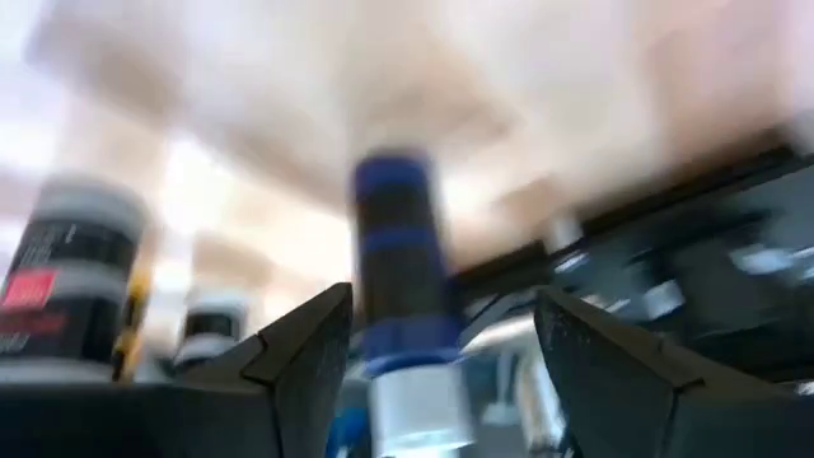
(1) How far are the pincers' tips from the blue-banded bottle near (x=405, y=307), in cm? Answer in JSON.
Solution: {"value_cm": 2.2}
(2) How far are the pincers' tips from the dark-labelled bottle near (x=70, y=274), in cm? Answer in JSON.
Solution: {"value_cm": 12.1}
